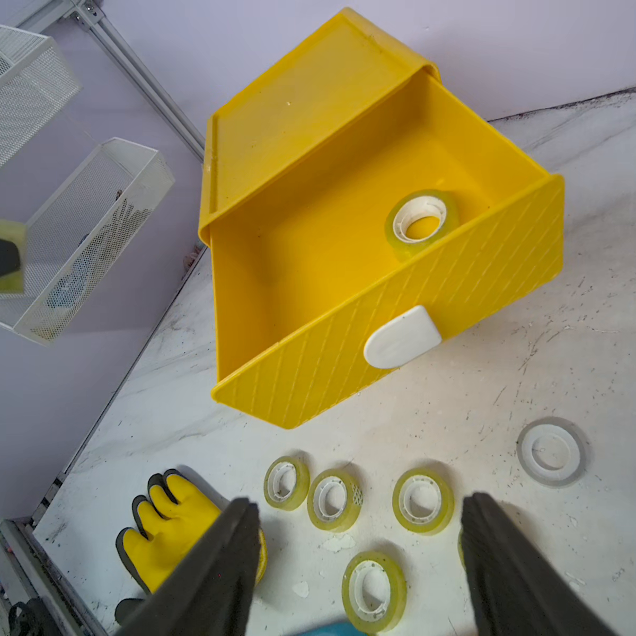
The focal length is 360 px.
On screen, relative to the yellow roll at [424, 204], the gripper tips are lower.
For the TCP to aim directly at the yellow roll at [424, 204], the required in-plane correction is 43mm to the right and 41mm up.
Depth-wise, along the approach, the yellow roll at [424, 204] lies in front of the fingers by 180mm.
